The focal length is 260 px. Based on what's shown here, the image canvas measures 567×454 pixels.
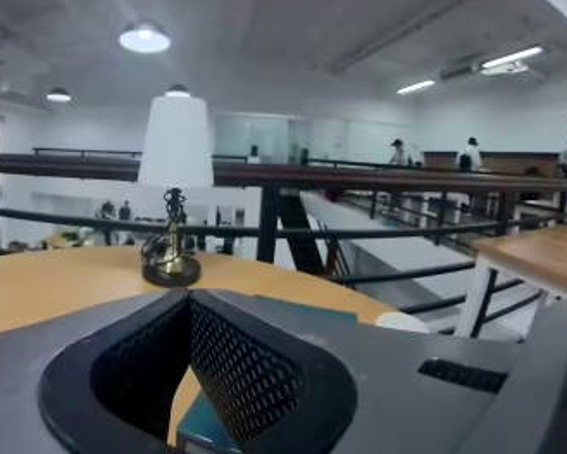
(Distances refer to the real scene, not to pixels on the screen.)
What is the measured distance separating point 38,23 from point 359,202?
630.6 cm

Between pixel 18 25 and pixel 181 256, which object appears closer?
pixel 181 256

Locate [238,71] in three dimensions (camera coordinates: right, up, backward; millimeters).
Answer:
(-751, 3183, -4794)

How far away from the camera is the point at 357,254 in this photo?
194.86 inches

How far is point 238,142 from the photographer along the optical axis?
5.758m

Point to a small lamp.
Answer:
(176, 187)

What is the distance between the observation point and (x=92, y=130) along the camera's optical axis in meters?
4.264

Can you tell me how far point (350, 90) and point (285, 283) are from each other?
640.0cm

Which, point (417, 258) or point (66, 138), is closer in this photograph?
point (417, 258)

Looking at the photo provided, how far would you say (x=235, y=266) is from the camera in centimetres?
63.7

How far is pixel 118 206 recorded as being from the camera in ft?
16.571

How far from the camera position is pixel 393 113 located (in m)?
6.430

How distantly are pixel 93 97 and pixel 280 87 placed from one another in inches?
164.12

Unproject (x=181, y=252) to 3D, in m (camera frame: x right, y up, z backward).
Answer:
(-0.207, -0.061, -0.529)

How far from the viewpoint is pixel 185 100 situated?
39.7 cm

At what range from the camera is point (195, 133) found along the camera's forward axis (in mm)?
427

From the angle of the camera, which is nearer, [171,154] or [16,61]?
[171,154]

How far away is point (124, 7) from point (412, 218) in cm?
517.6
